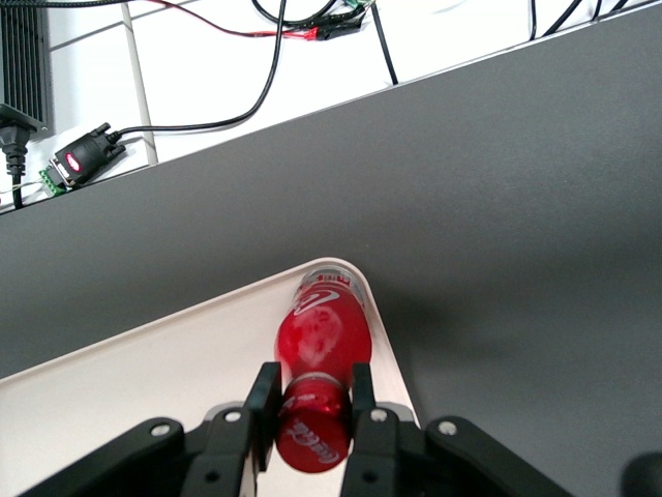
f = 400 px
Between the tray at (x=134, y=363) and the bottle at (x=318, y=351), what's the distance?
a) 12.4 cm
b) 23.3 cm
b)

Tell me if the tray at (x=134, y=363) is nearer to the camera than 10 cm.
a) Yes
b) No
b)

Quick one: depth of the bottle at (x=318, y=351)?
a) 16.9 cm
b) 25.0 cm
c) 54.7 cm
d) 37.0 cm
a)

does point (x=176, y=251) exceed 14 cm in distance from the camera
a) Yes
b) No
a)

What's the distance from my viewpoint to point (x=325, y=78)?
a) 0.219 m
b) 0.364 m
b)

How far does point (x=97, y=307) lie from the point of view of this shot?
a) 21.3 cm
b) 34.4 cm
b)

